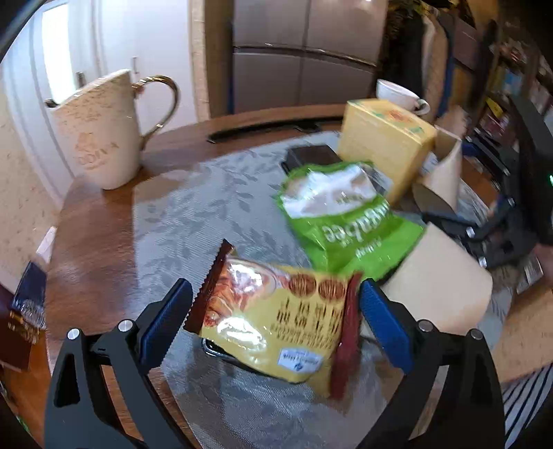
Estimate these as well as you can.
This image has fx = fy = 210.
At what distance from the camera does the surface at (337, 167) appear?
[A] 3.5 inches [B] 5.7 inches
[B] 5.7 inches
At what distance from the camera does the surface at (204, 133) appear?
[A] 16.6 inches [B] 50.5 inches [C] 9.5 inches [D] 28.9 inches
[C] 9.5 inches
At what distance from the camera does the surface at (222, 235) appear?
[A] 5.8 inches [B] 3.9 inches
[A] 5.8 inches
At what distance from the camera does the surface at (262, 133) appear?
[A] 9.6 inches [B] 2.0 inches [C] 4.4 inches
[A] 9.6 inches
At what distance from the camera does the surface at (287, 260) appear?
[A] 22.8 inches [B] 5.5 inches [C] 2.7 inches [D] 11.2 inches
[B] 5.5 inches
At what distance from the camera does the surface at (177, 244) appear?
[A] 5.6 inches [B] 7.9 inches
[A] 5.6 inches
